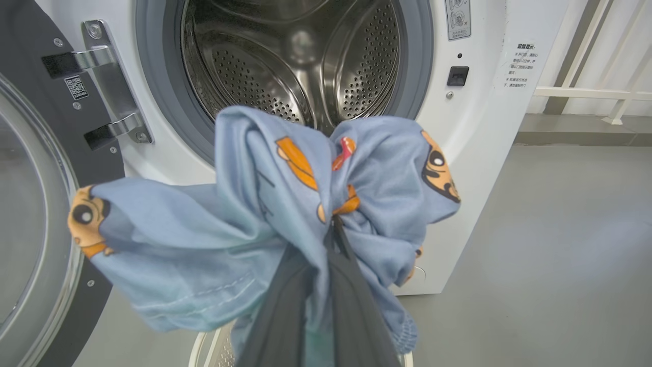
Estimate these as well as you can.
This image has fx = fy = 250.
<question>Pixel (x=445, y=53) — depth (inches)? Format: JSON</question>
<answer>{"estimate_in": 11.0}</answer>
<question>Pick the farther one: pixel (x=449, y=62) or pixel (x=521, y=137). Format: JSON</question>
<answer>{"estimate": "pixel (x=521, y=137)"}</answer>
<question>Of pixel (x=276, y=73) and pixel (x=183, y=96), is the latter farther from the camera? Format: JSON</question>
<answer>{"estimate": false}</answer>
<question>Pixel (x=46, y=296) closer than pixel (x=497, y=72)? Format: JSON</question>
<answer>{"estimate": true}</answer>
